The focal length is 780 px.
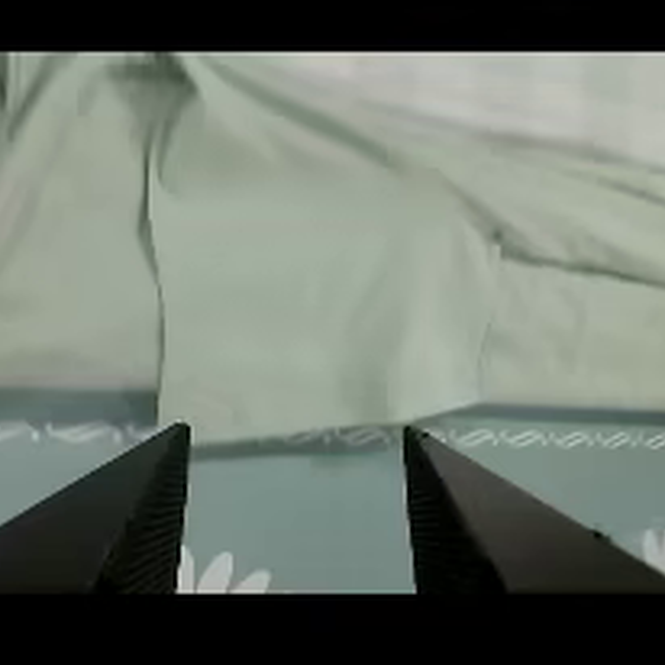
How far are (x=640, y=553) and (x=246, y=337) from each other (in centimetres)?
29.1

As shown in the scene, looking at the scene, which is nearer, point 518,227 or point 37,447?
point 37,447

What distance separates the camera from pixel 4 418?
33.0 centimetres

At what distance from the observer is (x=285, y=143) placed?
1.306ft

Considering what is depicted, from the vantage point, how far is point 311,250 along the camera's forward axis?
1.314 ft

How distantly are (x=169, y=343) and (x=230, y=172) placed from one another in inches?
3.58

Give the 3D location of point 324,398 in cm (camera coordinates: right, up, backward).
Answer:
(-0.4, -3.4, -39.9)

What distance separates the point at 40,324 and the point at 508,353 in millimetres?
258

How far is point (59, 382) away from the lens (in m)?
0.341

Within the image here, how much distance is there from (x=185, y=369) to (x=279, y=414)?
0.053 metres

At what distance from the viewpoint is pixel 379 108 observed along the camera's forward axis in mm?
424

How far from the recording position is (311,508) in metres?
0.391

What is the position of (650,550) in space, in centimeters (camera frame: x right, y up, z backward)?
(20.0, -13.7, -49.2)

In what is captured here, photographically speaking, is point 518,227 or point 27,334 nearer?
point 27,334

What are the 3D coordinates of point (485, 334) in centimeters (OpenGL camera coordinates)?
(8.8, -0.1, -44.7)

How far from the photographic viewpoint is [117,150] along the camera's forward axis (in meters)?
0.360

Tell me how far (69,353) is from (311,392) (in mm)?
121

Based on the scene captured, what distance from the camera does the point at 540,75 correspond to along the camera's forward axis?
47.5 centimetres

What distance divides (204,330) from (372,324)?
0.093 m

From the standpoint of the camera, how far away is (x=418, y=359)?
42.5 cm

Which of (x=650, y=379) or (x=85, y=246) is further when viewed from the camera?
(x=650, y=379)
